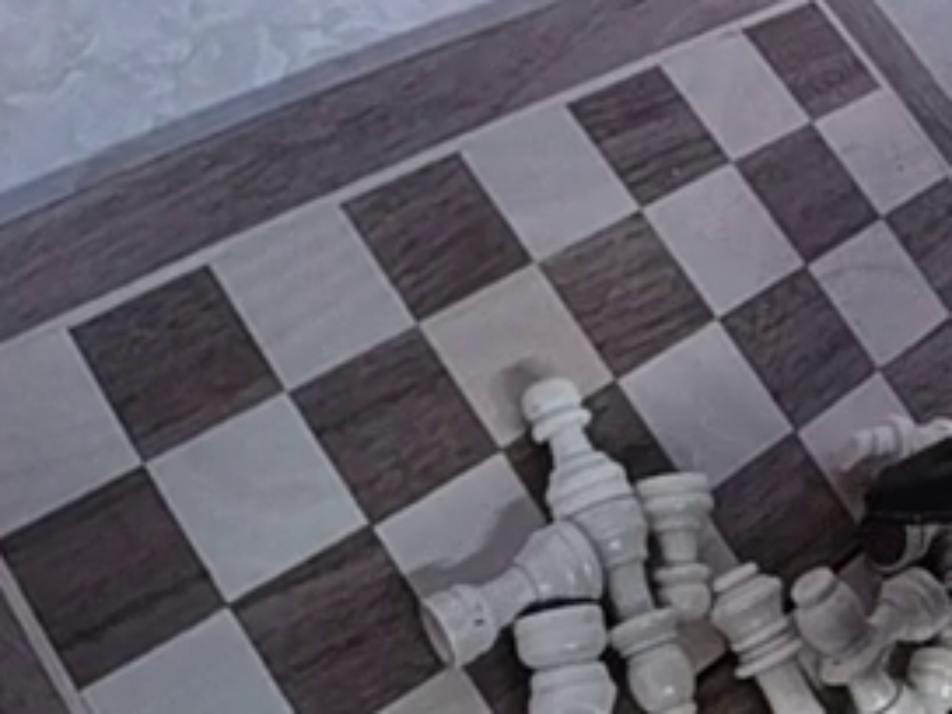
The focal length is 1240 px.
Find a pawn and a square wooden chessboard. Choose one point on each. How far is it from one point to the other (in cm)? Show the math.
Pawn: at (558, 568), depth ≈ 21.6 cm
Square wooden chessboard: at (162, 442), depth ≈ 22.2 cm
Gap in the image plane ≈ 7.4 cm
Depth gap = 22.2 − 21.6 = 0.6 cm
Distance = √(gap in the image plane² + depth gap²) = √(7.4² + 0.6²) = 7.4 cm
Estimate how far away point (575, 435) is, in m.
0.233
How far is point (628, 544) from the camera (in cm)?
22.2
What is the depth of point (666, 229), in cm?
26.9
